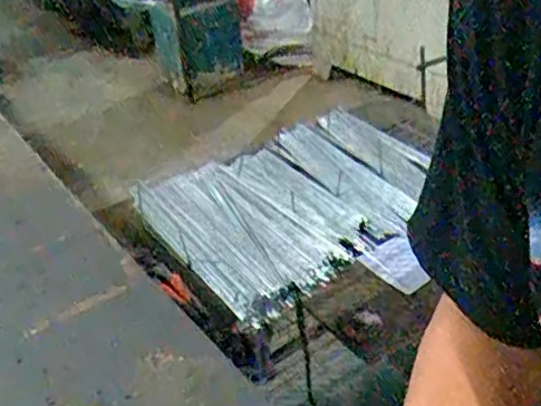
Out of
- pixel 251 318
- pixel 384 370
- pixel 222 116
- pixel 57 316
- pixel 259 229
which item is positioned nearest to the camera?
pixel 57 316

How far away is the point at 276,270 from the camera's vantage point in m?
0.96

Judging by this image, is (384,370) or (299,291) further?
(384,370)

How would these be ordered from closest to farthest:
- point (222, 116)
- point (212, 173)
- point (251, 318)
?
point (251, 318), point (212, 173), point (222, 116)

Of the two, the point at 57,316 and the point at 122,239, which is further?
the point at 122,239

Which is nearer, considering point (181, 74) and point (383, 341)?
point (383, 341)

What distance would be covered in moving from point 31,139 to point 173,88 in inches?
23.48

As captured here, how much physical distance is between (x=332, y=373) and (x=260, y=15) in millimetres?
1865

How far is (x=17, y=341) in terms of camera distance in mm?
697

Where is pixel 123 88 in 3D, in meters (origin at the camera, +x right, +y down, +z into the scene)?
(-0.607, -0.472, 2.799)

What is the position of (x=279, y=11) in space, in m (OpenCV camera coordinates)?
(0.038, -0.806, 2.828)

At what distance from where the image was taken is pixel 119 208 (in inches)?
43.04

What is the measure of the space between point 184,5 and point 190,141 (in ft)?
1.98

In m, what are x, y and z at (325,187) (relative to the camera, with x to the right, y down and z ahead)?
(0.093, -0.026, 1.137)

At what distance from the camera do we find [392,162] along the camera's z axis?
1.19 meters

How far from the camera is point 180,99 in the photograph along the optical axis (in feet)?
9.14

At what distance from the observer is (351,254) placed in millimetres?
1005

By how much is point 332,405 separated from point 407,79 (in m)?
1.53

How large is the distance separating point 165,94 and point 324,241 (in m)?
1.95

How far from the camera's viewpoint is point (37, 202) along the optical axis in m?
0.96

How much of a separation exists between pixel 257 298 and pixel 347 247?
17.8 centimetres

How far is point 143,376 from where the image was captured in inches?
25.40

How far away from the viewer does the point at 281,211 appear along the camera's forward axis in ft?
3.56
